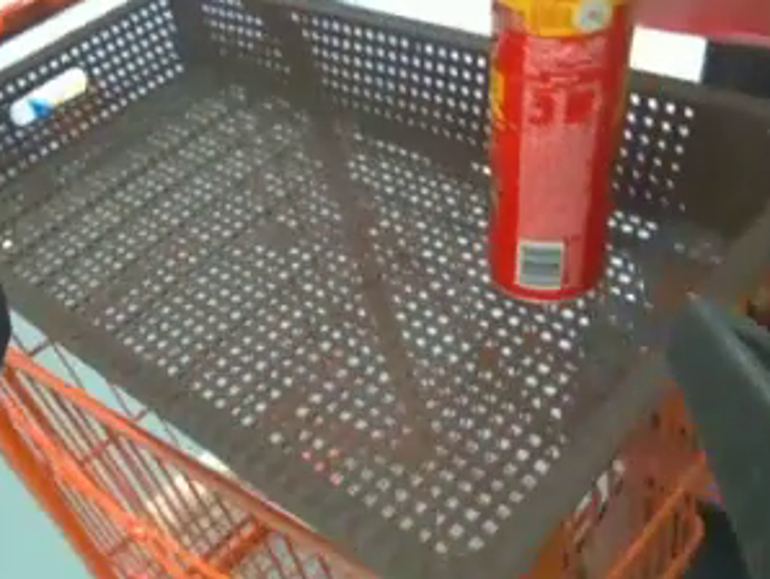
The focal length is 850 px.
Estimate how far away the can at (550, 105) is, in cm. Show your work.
Real size ≈ 6.0 cm
Edge pixels: (491, 105), (623, 107)
Size in pixels = √((623 − 491)² + (107 − 105)²) = 132 px
Distance from the camera = focal length × real size / size in pixels = 850 × 6.0 / 132 = 38.6 cm
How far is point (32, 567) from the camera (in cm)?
128.5
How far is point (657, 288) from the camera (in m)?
0.484
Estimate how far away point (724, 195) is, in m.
0.484
